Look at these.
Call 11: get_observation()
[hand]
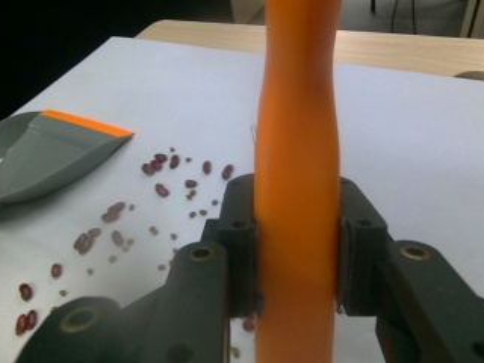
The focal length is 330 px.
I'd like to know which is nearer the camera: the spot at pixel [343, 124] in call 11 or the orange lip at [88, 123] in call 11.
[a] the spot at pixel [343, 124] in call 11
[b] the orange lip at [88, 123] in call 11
a
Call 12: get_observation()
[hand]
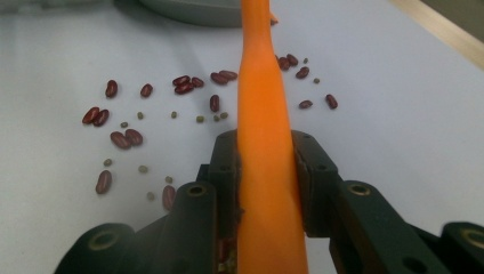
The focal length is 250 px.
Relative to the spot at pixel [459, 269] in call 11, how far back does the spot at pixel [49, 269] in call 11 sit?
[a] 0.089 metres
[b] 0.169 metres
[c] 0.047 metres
a
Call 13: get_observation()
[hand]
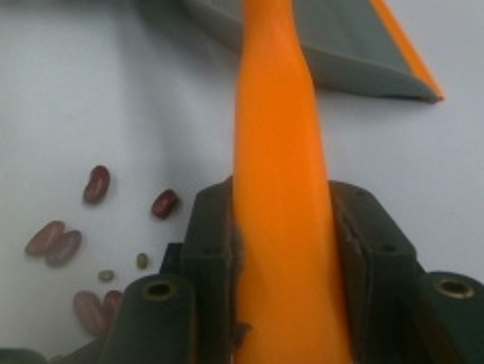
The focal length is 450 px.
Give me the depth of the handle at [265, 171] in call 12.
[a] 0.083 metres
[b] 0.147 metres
a
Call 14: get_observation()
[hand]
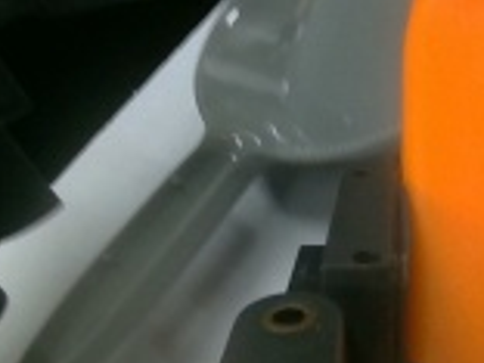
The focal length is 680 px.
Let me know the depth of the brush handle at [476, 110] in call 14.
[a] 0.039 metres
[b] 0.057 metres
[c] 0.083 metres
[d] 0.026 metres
c
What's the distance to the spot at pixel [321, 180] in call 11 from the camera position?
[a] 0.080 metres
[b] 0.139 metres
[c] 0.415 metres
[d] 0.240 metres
a
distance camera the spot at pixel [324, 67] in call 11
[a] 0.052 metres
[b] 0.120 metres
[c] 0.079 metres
c
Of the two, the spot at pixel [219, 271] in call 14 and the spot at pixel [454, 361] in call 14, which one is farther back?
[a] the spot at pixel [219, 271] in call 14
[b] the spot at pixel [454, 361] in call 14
a
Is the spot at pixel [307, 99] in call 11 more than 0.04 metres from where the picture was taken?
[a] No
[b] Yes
b
